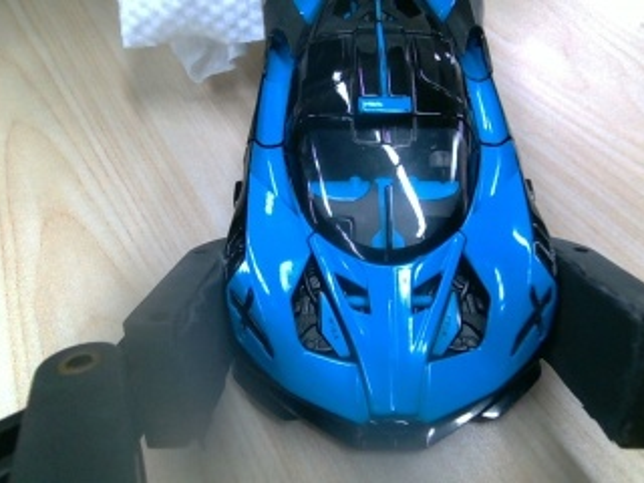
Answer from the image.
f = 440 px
1. Could you estimate how much farther the spot at (155,234) is from the camera than the spot at (361,93) in centimetres?
3.5
2. Could you estimate how much farther the spot at (222,145) is from the camera than the spot at (425,389) in centimetres?
6.8
3. Could you estimate how much farther the spot at (95,228) is from the camera than the spot at (270,172) in centimetres?
3.6
4. Camera-to-blue toy car at (385,232) range in centimetres?
7.9
5. distance camera the spot at (300,65)
Give it in centimetres.
9.8
